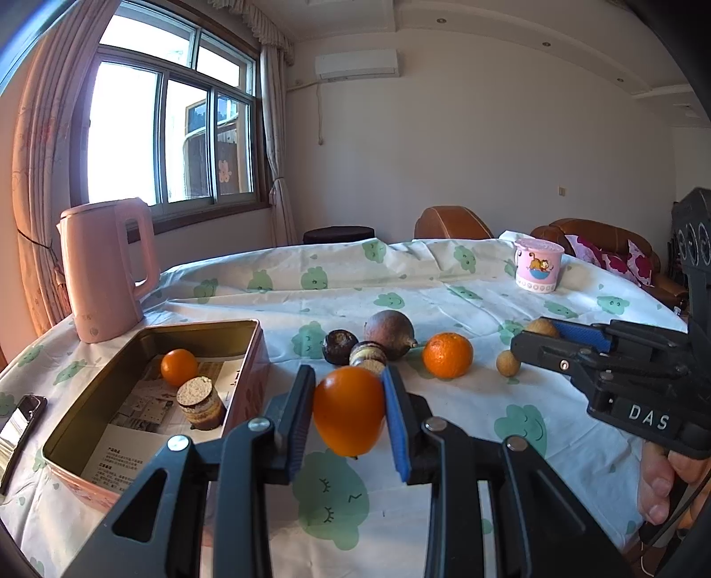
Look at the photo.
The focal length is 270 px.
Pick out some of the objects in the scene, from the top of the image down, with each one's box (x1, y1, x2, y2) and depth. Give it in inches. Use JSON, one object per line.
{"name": "brown leather sofa", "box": [414, 206, 494, 240], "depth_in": 57.5}
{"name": "pink plastic cup", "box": [514, 238, 564, 293], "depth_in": 15.3}

